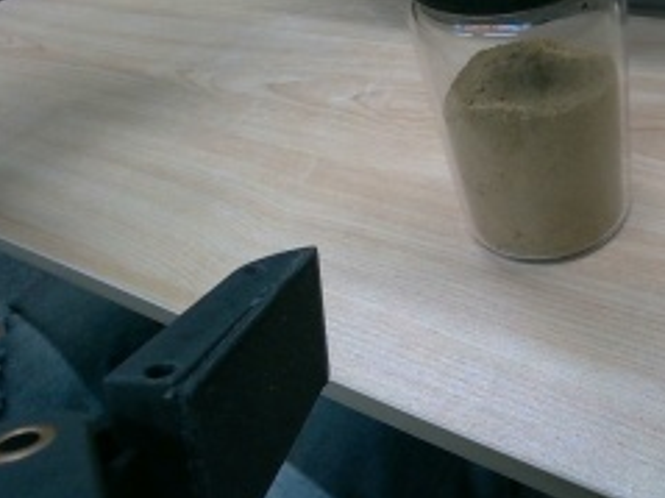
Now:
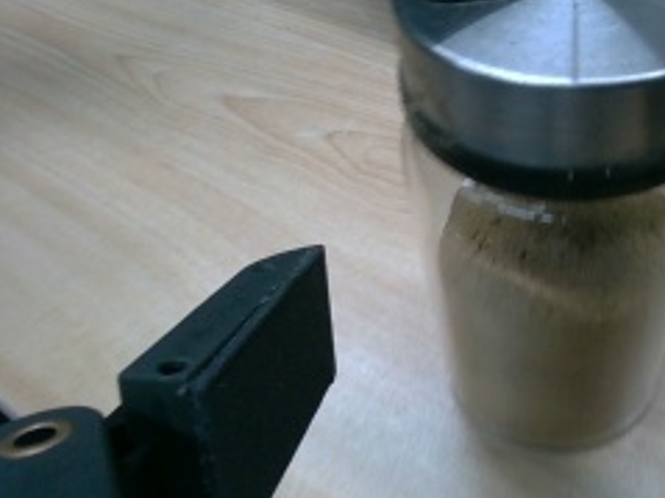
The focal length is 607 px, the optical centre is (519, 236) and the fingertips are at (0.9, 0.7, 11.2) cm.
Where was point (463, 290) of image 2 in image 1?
[460, 123]
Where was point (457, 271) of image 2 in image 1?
[456, 112]
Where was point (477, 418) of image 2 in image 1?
[491, 248]
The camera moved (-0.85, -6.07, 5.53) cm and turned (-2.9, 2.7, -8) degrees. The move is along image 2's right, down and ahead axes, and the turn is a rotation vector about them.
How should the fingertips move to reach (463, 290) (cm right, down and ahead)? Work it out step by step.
In image 1: (460, 123)
Lens distortion: small
Corrected for the turn = (460, 123) rotated by (2.9, -2.7, 8) degrees = (449, 81)
Shift in y = 81 − 290 = -209 px
Pixels from centre = 81 − 236 = -155 px
Depth = (focal length × move down − pixels from centre × move ahead) ÷ shift = (607 × (-6.07) − (-155) × 5.53) ÷ (-209) = (-3684.49 − (-857.15)) ÷ (-209) = -2827.34 ÷ (-209) = 13.5 cm
Right of the camera = (x − centre x) × depth ÷ focal length = (463 − 519) × 13.5 ÷ 607 = -1.2 cm
Down from the camera = (y − centre y) × depth ÷ focal length = (290 − 236) × 13.5 ÷ 607 = 1.2 cm
Offset = (right, down, depth) − fingertips = (-1.2, 1.2, 13.5) − (0.9, 0.7, 11.2) = (-2.1, 0.5, 2.3) cm
Would the fingertips close on that exact spot? no
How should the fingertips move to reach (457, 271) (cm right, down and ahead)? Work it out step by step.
In image 1: (456, 112)
Lens distortion: small
Corrected for the turn = (456, 112) rotated by (2.9, -2.7, 8) degrees = (446, 69)
Shift in y = 69 − 271 = -202 px
Pixels from centre = 69 − 236 = -167 px
Depth = (focal length × move down − pixels from centre × move ahead) ÷ shift = (607 × (-6.07) − (-167) × 5.53) ÷ (-202) = (-3684.49 − (-923.51)) ÷ (-202) = -2760.98 ÷ (-202) = 13.7 cm
Right of the camera = (x − centre x) × depth ÷ focal length = (457 − 519) × 13.7 ÷ 607 = -1.4 cm
Down from the camera = (y − centre y) × depth ÷ focal length = (271 − 236) × 13.7 ÷ 607 = 0.8 cm
Offset = (right, down, depth) − fingertips = (-1.4, 0.8, 13.7) − (0.9, 0.7, 11.2) = (-2.3, 0.1, 2.5) cm
Would the fingertips close on that exact spot? no
